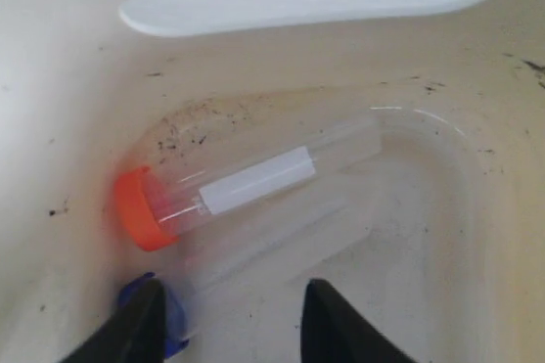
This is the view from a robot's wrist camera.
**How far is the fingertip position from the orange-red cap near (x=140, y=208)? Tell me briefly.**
Something like 8 centimeters.

